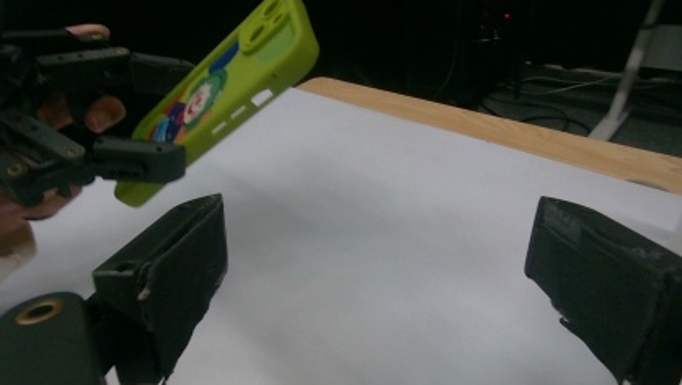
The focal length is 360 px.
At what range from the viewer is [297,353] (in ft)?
0.82

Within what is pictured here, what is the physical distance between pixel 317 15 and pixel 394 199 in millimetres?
1332

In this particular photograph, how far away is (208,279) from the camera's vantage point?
8.3 centimetres

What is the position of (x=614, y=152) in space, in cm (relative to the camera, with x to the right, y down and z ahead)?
(31.2, -4.6, 40.2)

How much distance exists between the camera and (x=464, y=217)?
1.076ft

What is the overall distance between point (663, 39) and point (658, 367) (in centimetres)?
171.0

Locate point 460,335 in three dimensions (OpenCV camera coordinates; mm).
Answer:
(82, 98, 242)

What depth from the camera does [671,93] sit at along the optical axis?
5.226 ft

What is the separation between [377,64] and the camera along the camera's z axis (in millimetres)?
1585

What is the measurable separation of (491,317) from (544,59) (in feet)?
7.11

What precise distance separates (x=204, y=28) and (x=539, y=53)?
1.78 metres

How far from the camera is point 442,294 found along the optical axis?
269 millimetres

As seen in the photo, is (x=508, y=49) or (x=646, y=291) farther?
(x=508, y=49)

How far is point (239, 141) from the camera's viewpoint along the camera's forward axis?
1.651 feet

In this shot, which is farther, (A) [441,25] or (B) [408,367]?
(A) [441,25]

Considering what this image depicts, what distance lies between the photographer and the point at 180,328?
7.1 centimetres
